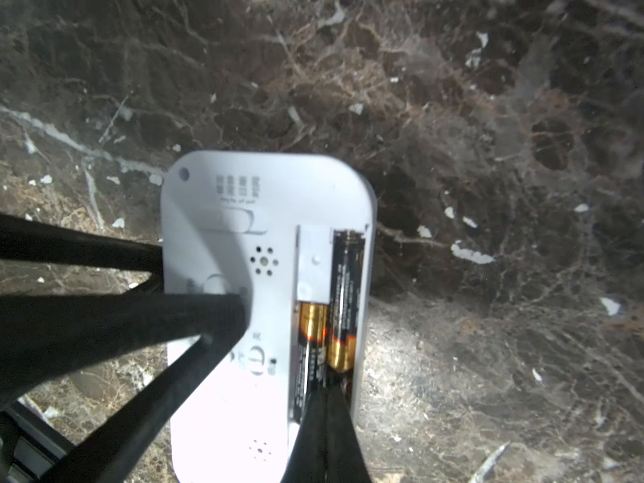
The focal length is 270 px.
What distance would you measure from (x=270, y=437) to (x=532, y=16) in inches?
7.10

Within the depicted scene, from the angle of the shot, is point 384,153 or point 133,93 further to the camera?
point 133,93

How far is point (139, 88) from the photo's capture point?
14.4 centimetres

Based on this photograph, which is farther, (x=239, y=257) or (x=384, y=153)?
(x=384, y=153)

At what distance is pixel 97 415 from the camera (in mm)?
182

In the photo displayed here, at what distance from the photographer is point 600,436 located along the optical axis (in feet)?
0.394

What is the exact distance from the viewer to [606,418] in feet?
0.390

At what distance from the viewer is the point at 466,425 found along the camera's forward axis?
13.2 cm

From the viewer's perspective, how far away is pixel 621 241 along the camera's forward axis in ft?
0.359

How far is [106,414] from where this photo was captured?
0.180 metres

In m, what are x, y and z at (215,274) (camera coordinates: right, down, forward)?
(-0.038, 0.011, 0.096)

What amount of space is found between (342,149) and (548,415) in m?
0.150

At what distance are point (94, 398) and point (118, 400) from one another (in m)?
0.019

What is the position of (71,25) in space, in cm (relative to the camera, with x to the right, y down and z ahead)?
(-13.4, -10.7, 14.7)

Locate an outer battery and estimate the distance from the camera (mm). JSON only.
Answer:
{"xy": [347, 284], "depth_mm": 89}

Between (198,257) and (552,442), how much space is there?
0.577 feet

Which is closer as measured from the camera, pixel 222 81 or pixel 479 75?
pixel 479 75

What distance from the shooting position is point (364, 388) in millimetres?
141

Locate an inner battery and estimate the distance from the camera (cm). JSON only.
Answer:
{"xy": [311, 331], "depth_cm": 9.3}
